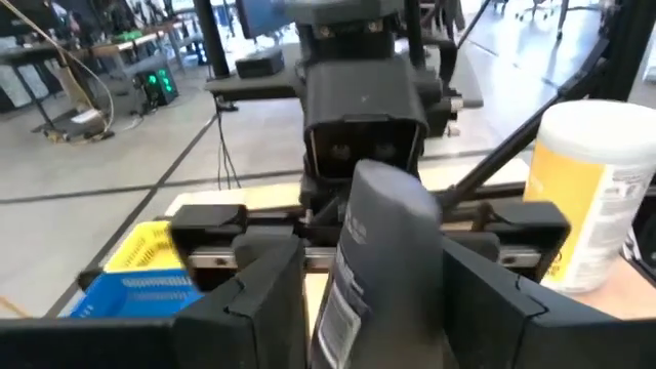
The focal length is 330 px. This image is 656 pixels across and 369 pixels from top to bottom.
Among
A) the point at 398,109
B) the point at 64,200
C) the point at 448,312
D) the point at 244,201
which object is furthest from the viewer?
the point at 64,200

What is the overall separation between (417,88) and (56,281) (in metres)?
2.340

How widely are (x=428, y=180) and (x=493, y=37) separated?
210.90 inches

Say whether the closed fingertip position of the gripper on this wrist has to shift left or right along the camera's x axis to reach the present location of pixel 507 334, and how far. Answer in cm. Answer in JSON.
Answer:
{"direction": "right", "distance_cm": 2.4}

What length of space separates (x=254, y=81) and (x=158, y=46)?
15.821 feet

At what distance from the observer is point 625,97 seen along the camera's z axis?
1.388 feet

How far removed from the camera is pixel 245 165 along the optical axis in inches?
108.94

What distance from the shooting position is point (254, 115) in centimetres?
376.4

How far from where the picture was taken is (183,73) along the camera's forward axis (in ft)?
17.775

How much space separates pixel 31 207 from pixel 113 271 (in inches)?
114.83

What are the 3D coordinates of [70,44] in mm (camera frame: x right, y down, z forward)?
(-2981, -1641, 3757)

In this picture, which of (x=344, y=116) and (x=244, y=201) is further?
(x=244, y=201)

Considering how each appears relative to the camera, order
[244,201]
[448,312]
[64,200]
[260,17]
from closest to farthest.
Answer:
[448,312], [244,201], [260,17], [64,200]

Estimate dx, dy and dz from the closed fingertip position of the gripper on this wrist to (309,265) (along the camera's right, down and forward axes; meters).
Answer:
(-0.021, 0.018, 0.051)

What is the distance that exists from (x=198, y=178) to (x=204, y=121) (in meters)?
1.399

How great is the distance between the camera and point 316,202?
164mm

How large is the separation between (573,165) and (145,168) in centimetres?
319.2

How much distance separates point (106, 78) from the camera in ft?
13.618

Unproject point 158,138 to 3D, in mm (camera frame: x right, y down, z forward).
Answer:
(-1815, -518, 3478)

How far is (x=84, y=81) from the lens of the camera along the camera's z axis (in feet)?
12.910

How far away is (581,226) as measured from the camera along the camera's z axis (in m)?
0.359

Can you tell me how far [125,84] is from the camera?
4.223 metres

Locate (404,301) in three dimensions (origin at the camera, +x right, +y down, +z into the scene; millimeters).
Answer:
(18, 28, 82)

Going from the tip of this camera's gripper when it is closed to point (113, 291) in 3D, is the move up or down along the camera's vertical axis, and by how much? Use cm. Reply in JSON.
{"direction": "down", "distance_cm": 12.8}

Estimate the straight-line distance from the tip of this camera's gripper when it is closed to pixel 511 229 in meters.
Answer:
0.072

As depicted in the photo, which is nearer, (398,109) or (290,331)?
(290,331)

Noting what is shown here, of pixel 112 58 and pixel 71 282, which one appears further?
pixel 112 58
